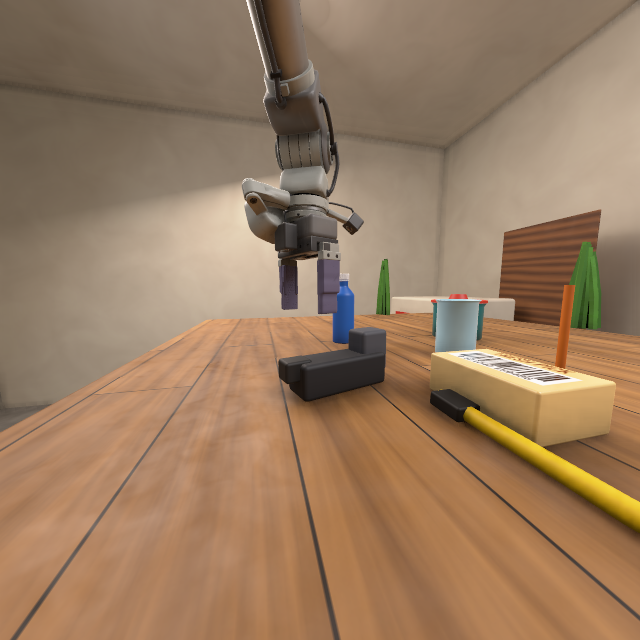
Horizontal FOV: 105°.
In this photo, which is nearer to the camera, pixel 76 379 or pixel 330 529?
pixel 330 529

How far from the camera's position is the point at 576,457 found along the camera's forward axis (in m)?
0.193

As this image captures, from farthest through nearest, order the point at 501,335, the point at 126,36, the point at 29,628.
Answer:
the point at 126,36 → the point at 501,335 → the point at 29,628

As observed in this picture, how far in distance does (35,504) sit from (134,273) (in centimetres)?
236.8

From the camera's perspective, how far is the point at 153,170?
6.482 ft

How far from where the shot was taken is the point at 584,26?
1358mm

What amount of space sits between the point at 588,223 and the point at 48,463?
6.579 ft

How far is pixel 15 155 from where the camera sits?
1.771 metres

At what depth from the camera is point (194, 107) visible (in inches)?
76.40

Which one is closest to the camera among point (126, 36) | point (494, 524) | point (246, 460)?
point (494, 524)

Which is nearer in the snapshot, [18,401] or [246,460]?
[246,460]

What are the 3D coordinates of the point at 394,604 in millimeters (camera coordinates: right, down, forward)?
(31, 120, 103)

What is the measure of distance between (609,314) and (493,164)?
141.9 cm

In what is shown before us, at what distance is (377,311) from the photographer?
130.6 cm

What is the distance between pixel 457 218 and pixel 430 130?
2.710ft

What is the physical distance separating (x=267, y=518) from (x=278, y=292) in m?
2.238

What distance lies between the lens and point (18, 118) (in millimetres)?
1751

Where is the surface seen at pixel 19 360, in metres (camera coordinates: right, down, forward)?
(-2.349, 0.317, 1.917)

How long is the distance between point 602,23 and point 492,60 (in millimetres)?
500

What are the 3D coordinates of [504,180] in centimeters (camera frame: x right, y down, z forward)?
(145.5, -110.0, 193.5)

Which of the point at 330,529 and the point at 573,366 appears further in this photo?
the point at 573,366

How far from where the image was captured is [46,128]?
1.793m

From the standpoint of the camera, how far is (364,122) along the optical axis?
6.977ft
